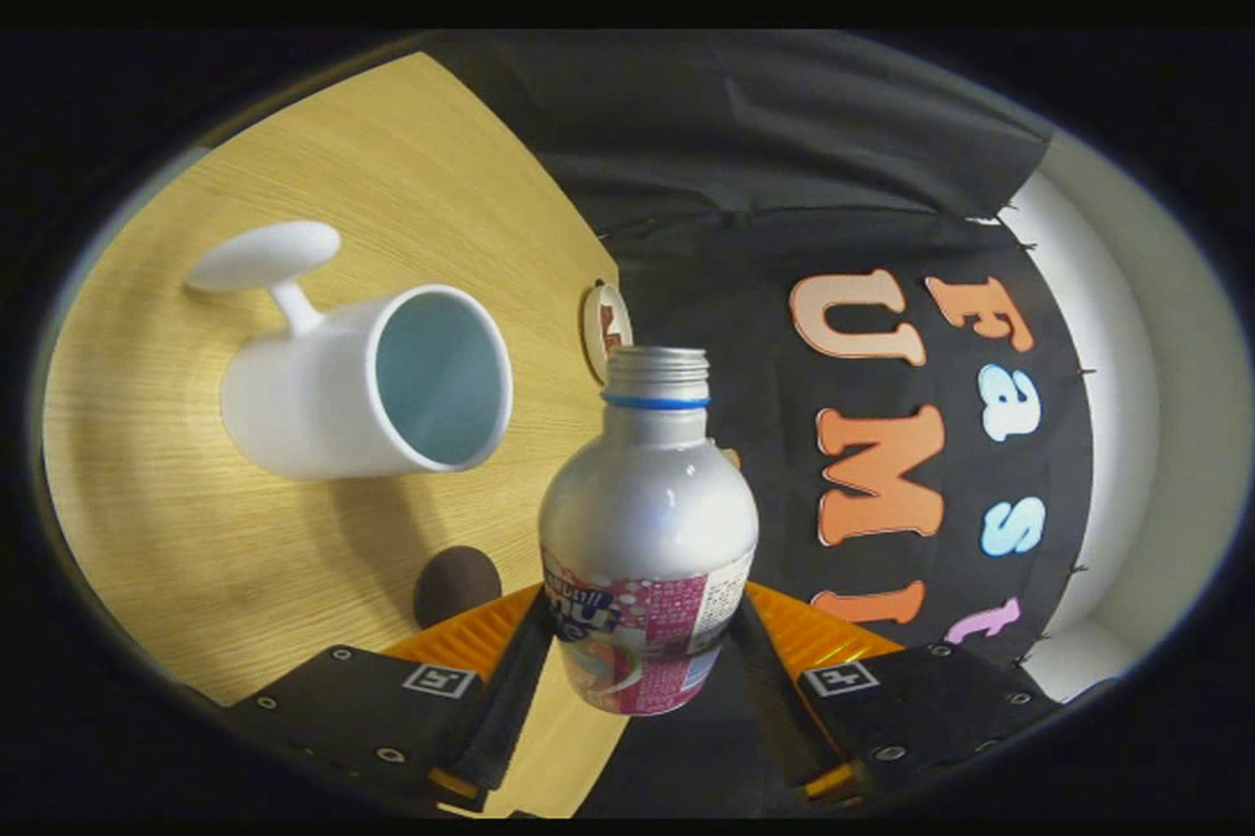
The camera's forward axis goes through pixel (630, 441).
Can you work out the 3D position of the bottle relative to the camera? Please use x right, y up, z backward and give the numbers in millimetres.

(4, -16, -92)

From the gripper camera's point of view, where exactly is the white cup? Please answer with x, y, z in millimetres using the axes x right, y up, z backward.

(-68, 15, -93)

